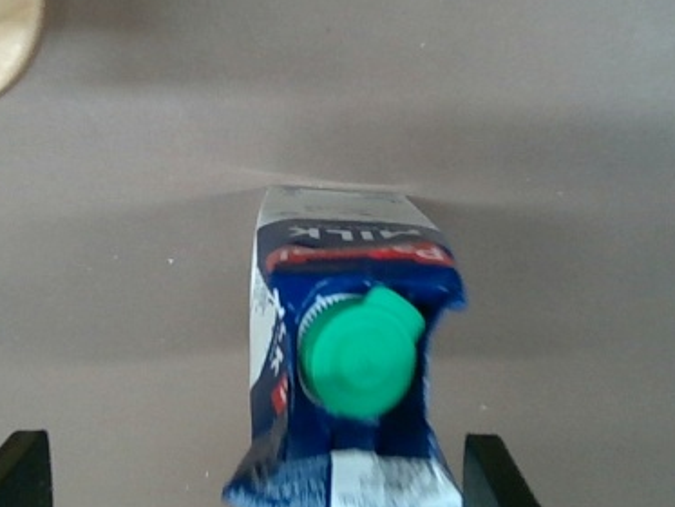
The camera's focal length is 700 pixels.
The distance from the fingertips to the round green cap is 0.041m.
